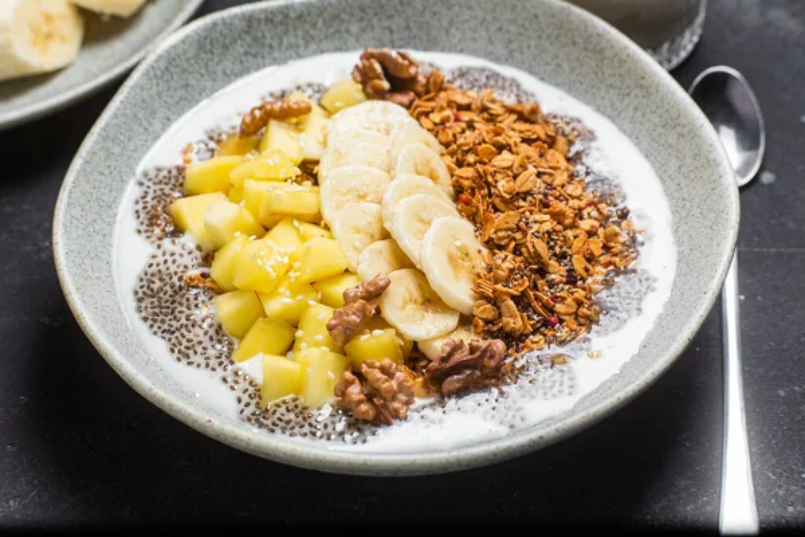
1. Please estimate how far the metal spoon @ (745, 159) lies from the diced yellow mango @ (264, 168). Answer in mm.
172mm or so.
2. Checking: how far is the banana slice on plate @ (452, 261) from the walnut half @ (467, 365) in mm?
It's about 38mm.
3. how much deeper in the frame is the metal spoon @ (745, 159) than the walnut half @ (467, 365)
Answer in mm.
93mm more distance.
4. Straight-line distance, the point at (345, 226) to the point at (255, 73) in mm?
roughly 101mm
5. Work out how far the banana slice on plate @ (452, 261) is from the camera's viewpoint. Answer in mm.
Looks like 415mm.
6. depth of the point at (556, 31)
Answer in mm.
It's 488mm away.
